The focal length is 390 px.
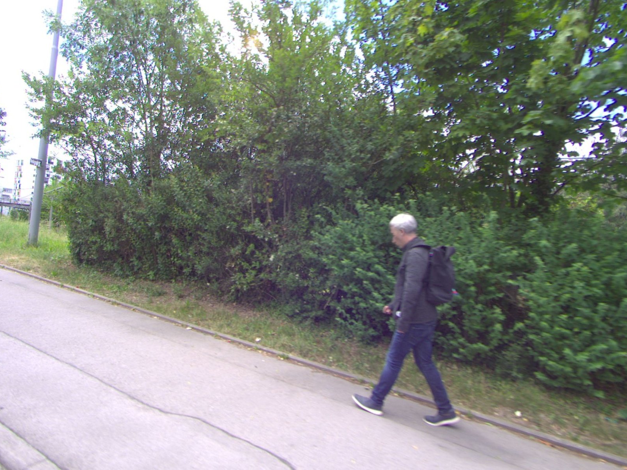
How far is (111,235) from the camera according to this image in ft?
26.9

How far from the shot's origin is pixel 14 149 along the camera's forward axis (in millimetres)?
22940

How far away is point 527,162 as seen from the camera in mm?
4454

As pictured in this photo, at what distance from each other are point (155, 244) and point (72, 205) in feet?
10.9

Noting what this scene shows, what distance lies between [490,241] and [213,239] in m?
4.28

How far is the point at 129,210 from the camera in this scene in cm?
779

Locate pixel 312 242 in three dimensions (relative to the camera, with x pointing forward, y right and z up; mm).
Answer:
(6116, -25, -119)

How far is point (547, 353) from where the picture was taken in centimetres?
439

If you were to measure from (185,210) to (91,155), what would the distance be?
3209mm

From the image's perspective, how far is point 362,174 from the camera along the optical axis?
18.5 feet

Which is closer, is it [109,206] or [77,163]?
[109,206]

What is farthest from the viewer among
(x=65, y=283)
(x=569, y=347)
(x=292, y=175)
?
(x=65, y=283)

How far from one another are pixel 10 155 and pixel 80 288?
2128cm

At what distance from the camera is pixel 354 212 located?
601 cm

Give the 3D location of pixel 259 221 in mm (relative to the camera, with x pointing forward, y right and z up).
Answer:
(6737, -954, 217)

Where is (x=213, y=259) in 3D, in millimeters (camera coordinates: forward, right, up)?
(6998, -1846, -430)

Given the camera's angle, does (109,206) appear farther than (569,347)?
Yes

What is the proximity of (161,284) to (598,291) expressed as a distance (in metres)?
7.15

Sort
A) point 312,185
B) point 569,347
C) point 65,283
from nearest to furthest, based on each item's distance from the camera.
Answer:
1. point 569,347
2. point 312,185
3. point 65,283

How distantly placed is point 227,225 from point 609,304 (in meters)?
5.24

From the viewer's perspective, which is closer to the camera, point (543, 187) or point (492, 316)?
point (492, 316)

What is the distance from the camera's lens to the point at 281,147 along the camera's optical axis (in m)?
5.71

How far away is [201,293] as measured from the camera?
7373mm
